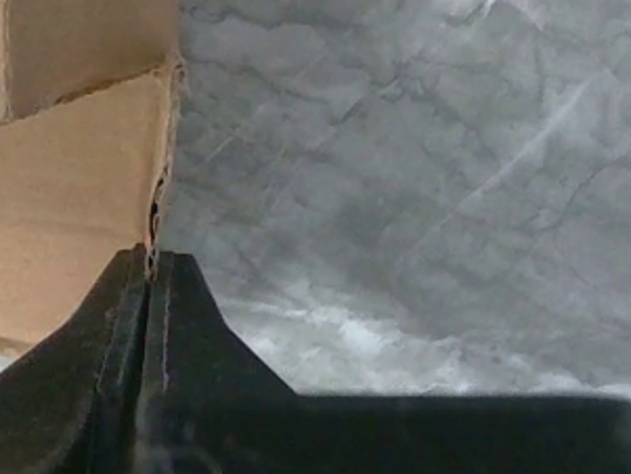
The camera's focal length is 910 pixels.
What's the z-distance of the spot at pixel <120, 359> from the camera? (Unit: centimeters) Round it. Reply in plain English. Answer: The distance between the lens and the spot at pixel <120, 359> is 10 cm.
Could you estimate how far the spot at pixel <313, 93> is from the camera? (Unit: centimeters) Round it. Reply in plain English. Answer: The distance from the camera to the spot at pixel <313, 93> comes out to 16 cm.
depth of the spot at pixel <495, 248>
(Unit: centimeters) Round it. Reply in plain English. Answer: Relative to the camera, the spot at pixel <495, 248> sits at a depth of 17 cm.
